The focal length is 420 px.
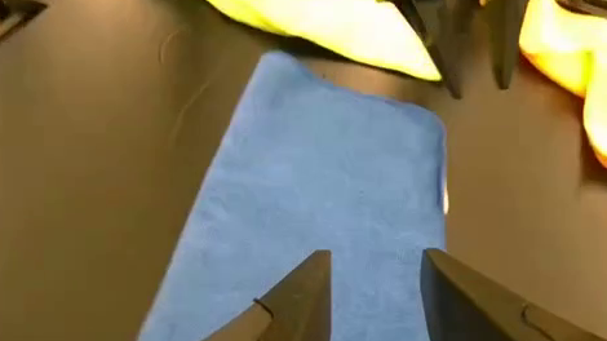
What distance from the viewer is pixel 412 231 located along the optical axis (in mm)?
247

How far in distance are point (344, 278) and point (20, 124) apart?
19.8 centimetres

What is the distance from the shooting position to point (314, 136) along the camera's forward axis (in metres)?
0.279

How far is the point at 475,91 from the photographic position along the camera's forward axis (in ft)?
1.173

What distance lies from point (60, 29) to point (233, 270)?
0.699 ft

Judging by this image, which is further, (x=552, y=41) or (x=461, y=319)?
(x=552, y=41)

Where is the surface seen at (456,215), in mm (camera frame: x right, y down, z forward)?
(100, 29, 263)

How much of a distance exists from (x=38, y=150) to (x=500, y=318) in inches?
9.71

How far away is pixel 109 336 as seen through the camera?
182mm

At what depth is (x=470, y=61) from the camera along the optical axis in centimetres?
38.6

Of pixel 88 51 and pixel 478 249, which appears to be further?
pixel 88 51

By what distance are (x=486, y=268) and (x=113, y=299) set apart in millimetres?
203

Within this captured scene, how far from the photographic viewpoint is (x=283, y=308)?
71mm

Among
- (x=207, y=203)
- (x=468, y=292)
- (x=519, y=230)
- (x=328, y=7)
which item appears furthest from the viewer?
(x=328, y=7)

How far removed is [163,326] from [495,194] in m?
0.225

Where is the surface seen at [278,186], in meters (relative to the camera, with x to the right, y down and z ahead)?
(-0.014, 0.010, 0.248)

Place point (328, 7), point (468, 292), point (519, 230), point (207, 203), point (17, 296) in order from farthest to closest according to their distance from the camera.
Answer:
1. point (328, 7)
2. point (519, 230)
3. point (207, 203)
4. point (17, 296)
5. point (468, 292)

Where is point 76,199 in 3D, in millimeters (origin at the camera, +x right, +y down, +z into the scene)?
(-115, 15, 220)

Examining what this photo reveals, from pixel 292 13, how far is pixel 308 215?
0.188 m

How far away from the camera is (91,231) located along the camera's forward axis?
0.211m

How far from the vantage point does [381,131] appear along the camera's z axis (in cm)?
29.5

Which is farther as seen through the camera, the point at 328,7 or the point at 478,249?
the point at 328,7

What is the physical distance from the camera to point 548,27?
41.1 cm
